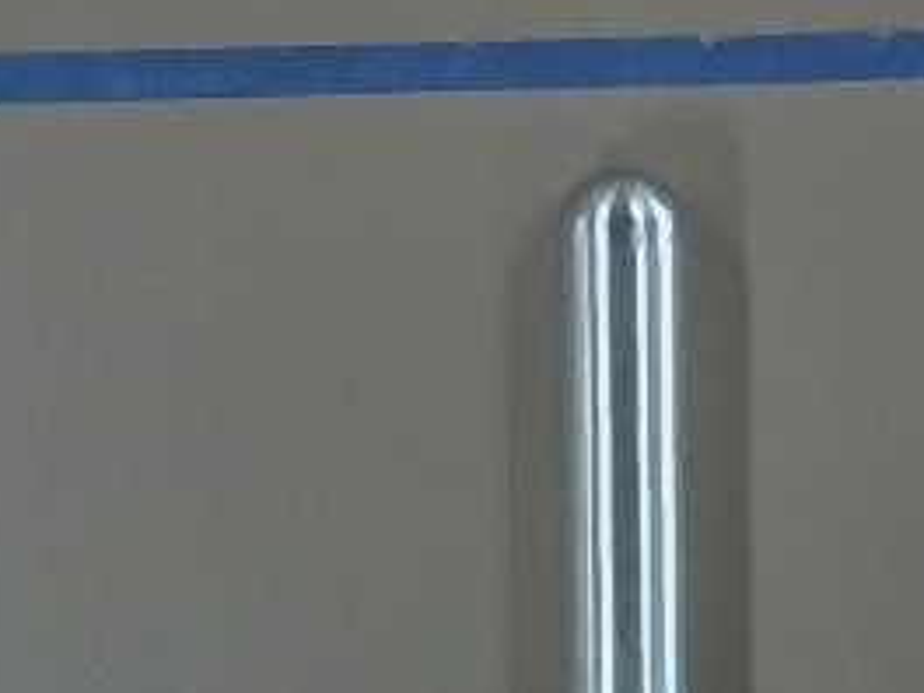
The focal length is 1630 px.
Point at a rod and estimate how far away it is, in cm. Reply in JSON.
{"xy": [624, 229], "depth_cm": 30.2}
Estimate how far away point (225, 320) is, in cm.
32.2
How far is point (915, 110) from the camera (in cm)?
31.5
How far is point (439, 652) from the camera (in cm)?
33.2
